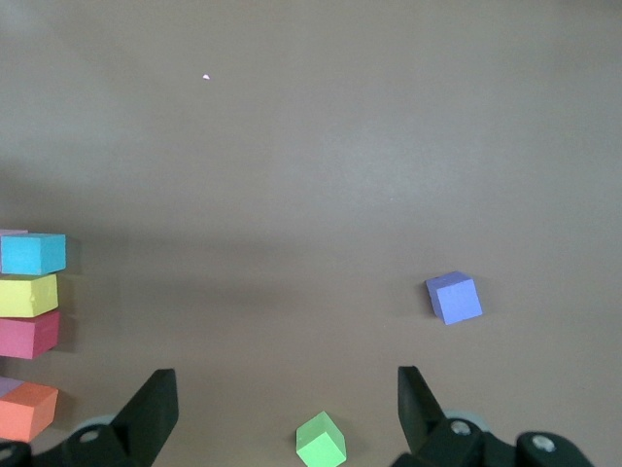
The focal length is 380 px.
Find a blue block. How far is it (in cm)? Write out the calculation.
Location: (452, 291)
Opposite edges: (447, 274), (461, 320)
Size in pixels = sqrt((461 - 447)^2 + (320 - 274)^2) = 48 px
True size ≈ 7.4 cm
Distance = focal length * true size / size in pixels = 380 * 7.4 / 48 = 58.6 cm
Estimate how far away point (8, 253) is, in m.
0.57
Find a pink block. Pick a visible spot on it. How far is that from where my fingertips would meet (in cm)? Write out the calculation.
Where the fingertips would meet: pixel (288, 372), depth ≈ 16.4 cm
Pink block: pixel (26, 338), depth ≈ 58.4 cm
Ahead = object depth - fingertip depth = 58.4 - 16.4 = 42.0 cm
Right of the fingertips ≈ -43.9 cm
Down from the fingertips ≈ 10.2 cm
Distance = sqrt(ahead^2 + right^2 + down^2) = sqrt(42.0^2 + (-43.9)^2 + 10.2^2) = 61.6 cm
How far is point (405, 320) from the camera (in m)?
0.64
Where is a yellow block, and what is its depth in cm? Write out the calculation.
Location: (26, 296)
Opposite edges: (28, 276), (29, 318)
Size in pixels = sqrt((29 - 28)^2 + (318 - 276)^2) = 42 px
True size ≈ 6.5 cm
Distance = focal length * true size / size in pixels = 380 * 6.5 / 42 = 58.8 cm
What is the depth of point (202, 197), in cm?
62.1
